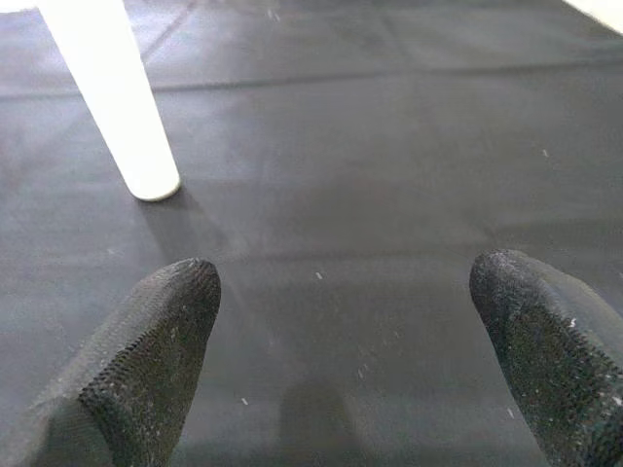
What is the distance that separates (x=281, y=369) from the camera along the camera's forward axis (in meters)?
0.189

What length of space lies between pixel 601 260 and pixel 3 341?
1.096ft

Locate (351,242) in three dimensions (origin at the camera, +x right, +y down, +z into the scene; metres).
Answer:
(0.024, 0.008, 0.249)

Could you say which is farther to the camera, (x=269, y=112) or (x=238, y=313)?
(x=269, y=112)

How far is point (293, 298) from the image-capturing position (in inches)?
8.62

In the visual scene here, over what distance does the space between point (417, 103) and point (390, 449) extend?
0.312 m

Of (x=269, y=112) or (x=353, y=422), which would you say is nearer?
(x=353, y=422)

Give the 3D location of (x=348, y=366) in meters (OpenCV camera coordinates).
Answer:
(0.016, 0.066, 0.189)

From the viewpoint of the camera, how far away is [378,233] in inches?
10.00

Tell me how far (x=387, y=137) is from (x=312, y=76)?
14.5 cm

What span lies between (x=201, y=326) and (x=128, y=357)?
2.4 cm

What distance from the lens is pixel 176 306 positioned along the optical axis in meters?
0.077

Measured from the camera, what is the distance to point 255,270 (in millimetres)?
234

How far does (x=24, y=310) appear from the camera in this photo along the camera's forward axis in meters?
0.217

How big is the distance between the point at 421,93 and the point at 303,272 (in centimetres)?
25.5

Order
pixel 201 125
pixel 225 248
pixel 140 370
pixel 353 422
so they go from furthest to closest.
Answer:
1. pixel 201 125
2. pixel 225 248
3. pixel 353 422
4. pixel 140 370

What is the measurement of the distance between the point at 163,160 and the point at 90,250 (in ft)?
0.247

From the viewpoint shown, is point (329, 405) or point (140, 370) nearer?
point (140, 370)

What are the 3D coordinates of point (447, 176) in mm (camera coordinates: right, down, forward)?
(100, -40, 297)

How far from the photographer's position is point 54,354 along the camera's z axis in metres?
0.198

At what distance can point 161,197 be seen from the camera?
28.3 cm

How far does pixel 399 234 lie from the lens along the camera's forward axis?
252 mm

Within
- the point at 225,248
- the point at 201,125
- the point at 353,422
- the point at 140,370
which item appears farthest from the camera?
the point at 201,125
